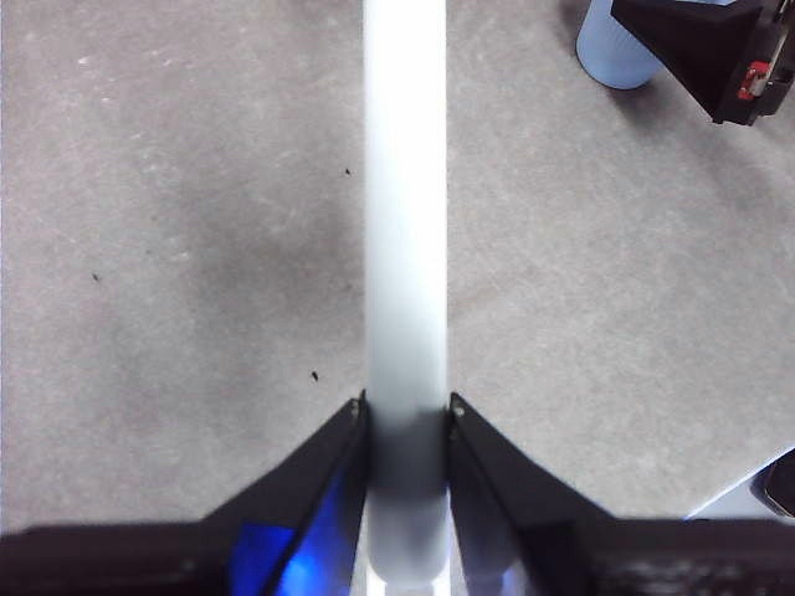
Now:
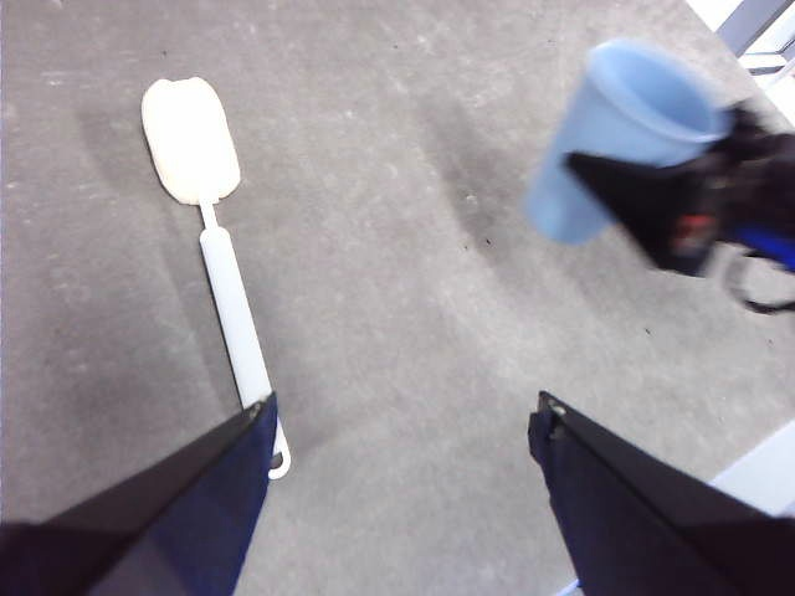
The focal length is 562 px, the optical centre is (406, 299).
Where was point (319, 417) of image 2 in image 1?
hidden
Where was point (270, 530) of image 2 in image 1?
hidden
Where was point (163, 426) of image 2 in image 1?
[274, 313]
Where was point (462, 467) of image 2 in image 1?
[612, 344]
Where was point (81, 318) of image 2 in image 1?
[175, 202]
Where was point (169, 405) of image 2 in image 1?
[278, 290]
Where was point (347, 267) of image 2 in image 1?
[459, 116]
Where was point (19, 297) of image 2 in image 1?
[110, 184]
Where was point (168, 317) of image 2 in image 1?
[264, 193]
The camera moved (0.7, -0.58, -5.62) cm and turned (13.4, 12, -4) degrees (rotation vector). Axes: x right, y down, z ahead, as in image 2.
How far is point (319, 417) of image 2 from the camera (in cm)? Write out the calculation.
Same point in image 1: hidden, so can't triangulate
Depth ≈ 36.2 cm
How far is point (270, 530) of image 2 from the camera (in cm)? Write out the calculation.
Same point in image 1: hidden, so can't triangulate
Depth ≈ 31.9 cm
